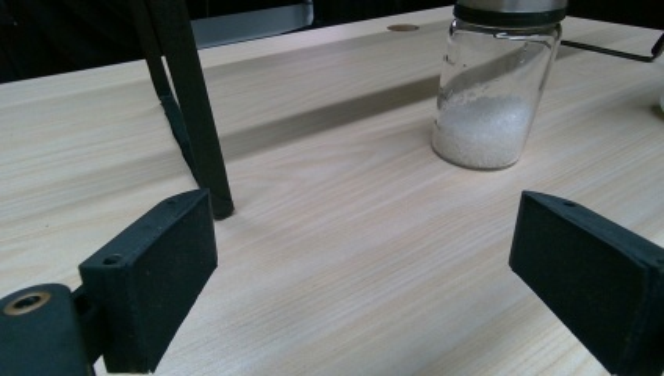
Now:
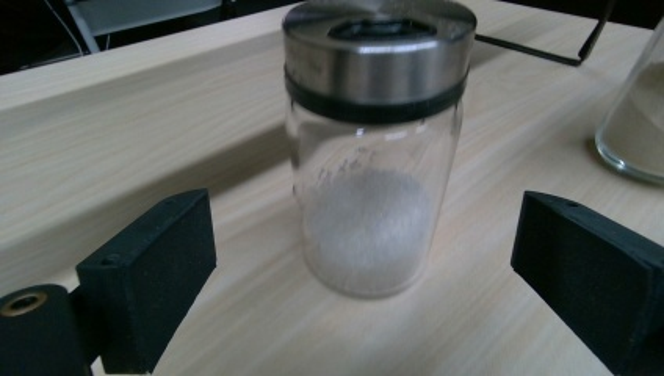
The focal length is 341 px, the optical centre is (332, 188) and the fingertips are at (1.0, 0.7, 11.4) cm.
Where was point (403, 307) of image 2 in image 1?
[505, 176]
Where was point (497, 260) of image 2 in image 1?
[573, 161]
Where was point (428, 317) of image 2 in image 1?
[523, 181]
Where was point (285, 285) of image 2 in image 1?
[421, 161]
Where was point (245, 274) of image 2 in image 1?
[391, 155]
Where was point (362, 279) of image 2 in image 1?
[478, 153]
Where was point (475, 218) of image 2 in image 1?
[555, 141]
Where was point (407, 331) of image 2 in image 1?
[507, 186]
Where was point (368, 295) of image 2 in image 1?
[481, 167]
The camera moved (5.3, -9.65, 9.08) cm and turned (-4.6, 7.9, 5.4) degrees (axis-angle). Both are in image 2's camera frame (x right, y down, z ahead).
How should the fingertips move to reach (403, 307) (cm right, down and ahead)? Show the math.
In image 1: (505, 176)
Lens distortion: small
Corrected for the turn = (505, 176) rotated by (4.6, -7.9, -5.4) degrees = (448, 137)
Disparity in y = 137 - 307 = -170 px
Pixels from centre = 137 - 188 = -51 px
Depth = (focal length * move down - pixels from centre * move ahead) / disparity = (341 * (-9.65) - (-51) * 9.08) / (-170) = (-3290.65 - (-463.08)) / (-170) = -2827.57 / (-170) = 16.6 cm
Right of the camera = (x - centre x) * depth / focal length = (403 - 332) * 16.6 / 341 = 3.5 cm
Down from the camera = (y - centre y) * depth / focal length = (307 - 188) * 16.6 / 341 = 5.8 cm
Offset = (right, down, depth) - fingertips = (3.5, 5.8, 16.6) - (1.0, 0.7, 11.4) = (2.5, 5.1, 5.2) cm
Between the fingers? no
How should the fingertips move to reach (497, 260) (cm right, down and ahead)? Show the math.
In image 1: (573, 161)
Lens distortion: small
Corrected for the turn = (573, 161) rotated by (4.6, -7.9, -5.4) degrees = (506, 118)
Disparity in y = 118 - 260 = -142 px
Pixels from centre = 118 - 188 = -70 px
Depth = (focal length * move down - pixels from centre * move ahead) / disparity = (341 * (-9.65) - (-70) * 9.08) / (-142) = (-3290.65 - (-635.6)) / (-142) = -2655.05 / (-142) = 18.7 cm
Right of the camera = (x - centre x) * depth / focal length = (497 - 332) * 18.7 / 341 = 9.0 cm
Down from the camera = (y - centre y) * depth / focal length = (260 - 188) * 18.7 / 341 = 3.9 cm
Offset = (right, down, depth) - fingertips = (9.0, 3.9, 18.7) - (1.0, 0.7, 11.4) = (8.0, 3.2, 7.3) cm
Between the fingers? no
